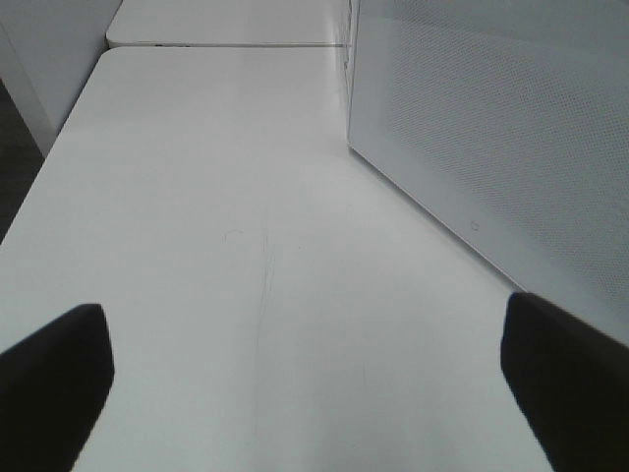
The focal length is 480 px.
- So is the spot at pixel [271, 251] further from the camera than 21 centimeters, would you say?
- yes
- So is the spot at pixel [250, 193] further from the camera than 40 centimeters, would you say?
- yes
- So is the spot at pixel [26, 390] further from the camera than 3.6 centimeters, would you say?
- yes
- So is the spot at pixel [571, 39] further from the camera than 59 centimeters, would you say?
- no
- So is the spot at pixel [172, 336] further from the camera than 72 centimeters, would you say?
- no
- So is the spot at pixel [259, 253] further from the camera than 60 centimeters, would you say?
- no
